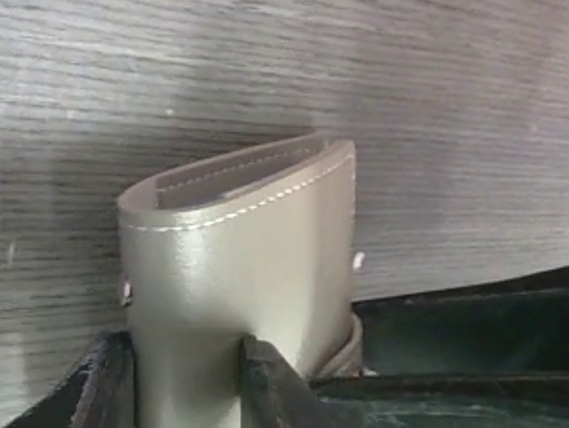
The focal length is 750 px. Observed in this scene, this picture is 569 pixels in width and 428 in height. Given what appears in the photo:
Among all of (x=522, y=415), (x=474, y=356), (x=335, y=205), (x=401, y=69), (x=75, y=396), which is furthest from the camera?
(x=401, y=69)

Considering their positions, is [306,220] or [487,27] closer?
[306,220]

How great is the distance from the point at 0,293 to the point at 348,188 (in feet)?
0.254

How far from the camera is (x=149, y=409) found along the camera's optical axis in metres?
0.140

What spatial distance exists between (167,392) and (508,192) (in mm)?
153

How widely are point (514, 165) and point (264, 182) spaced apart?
13.4cm

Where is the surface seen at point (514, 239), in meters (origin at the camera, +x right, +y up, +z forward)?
(0.077, -0.009, 0.262)

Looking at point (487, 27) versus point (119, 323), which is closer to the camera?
point (119, 323)

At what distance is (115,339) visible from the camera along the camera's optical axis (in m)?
0.142

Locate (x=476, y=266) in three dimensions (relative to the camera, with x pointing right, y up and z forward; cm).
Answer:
(6.2, -1.8, 25.2)

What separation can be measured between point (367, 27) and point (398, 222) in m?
0.057

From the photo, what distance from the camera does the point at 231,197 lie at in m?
0.134

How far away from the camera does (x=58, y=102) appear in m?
0.144

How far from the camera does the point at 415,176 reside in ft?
0.722

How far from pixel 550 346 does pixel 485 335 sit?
1.4cm

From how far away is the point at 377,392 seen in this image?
0.152m

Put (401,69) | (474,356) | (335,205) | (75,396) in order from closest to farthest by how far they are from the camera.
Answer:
1. (75,396)
2. (335,205)
3. (474,356)
4. (401,69)

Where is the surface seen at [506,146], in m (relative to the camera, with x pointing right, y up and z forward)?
(0.069, 0.021, 0.245)

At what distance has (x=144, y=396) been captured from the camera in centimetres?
14.0

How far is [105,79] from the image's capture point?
15.0 cm

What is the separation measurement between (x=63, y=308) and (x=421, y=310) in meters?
0.084

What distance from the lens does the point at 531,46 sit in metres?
0.240

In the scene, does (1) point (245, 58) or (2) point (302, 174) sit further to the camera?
(1) point (245, 58)
